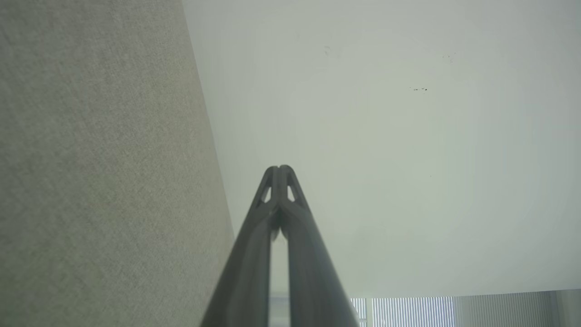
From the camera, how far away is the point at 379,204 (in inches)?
32.33

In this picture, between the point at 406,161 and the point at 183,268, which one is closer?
the point at 183,268

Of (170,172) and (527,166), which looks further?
(527,166)

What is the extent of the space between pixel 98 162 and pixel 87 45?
8.3 centimetres

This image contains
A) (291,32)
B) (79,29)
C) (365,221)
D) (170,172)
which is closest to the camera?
(79,29)

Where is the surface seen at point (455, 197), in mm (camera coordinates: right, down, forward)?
(616, 155, 804)

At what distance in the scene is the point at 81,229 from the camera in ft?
0.47

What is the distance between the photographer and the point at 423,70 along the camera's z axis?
21.99 inches

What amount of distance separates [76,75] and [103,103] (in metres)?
0.03

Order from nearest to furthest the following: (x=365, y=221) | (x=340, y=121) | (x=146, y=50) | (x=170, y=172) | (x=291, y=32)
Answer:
(x=146, y=50) → (x=170, y=172) → (x=291, y=32) → (x=340, y=121) → (x=365, y=221)

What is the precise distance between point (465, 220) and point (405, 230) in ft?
0.71

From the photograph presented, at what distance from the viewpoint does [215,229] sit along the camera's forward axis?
1.317 feet

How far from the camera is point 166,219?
243mm

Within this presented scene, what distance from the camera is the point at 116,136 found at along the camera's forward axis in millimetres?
175

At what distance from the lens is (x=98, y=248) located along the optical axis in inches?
6.20

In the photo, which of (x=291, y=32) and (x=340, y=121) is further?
(x=340, y=121)

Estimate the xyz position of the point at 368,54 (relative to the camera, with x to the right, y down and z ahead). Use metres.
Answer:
(0.194, -0.247, 0.537)

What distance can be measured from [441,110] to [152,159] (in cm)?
70.6

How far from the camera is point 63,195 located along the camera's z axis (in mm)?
133

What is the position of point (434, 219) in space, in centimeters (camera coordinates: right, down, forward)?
(54.8, 23.8, 82.2)

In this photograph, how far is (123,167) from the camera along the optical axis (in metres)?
0.18

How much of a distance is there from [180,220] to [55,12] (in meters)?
0.23

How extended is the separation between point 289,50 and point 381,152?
411mm
